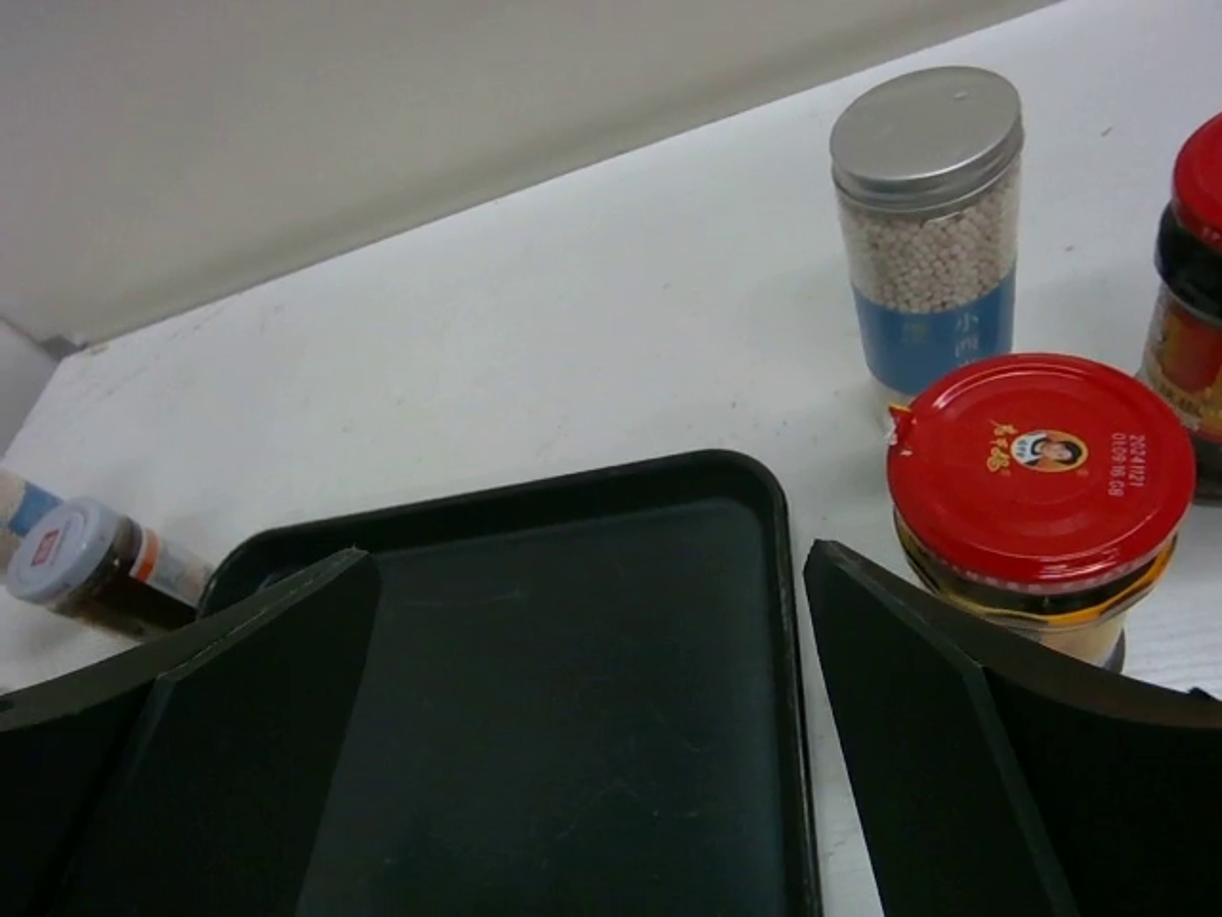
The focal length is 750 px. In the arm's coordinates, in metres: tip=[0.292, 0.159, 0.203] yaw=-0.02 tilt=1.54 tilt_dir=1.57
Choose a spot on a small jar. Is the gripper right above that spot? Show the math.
Small jar: at (86, 564)
Where the gripper would land: (789, 787)
Error right in the image ~ -0.328 m
Error up in the image ~ 0.122 m
Image right, in the arm's axes = (cos(yaw), sin(yaw)) = (cos(-0.02), sin(-0.02)) = (1.000, -0.020)
Image up, in the arm's axes = (-sin(yaw), cos(yaw)) = (0.020, 1.000)
Move = error right * image right + error up * image up = -0.328 * (1.000, -0.020) + 0.122 * (0.020, 1.000) = (-0.326, 0.129) m
New position = tip + move = (0.292, 0.159) + (-0.326, 0.129) = (-0.034, 0.288) m
Distance to move = sqrt((-0.326)**2 + 0.129**2) = 0.351 m
Lined up (within 0.02 m)? 0.351 >= 0.02, so no
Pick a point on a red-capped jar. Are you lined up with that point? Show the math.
Red-capped jar: at (1041, 488)
Where the gripper would land: (789, 787)
Error right in the image ~ 0.092 m
Error up in the image ~ 0.026 m
Image right, in the arm's axes = (cos(yaw), sin(yaw)) = (cos(-0.02), sin(-0.02)) = (1.000, -0.020)
Image up, in the arm's axes = (-sin(yaw), cos(yaw)) = (0.020, 1.000)
Move = error right * image right + error up * image up = 0.092 * (1.000, -0.020) + 0.026 * (0.020, 1.000) = (0.093, 0.024) m
New position = tip + move = (0.292, 0.159) + (0.093, 0.024) = (0.385, 0.183) m
Distance to move = sqrt(0.093**2 + 0.024**2) = 0.096 m
Lined up (within 0.02 m)? 0.096 >= 0.02, so no
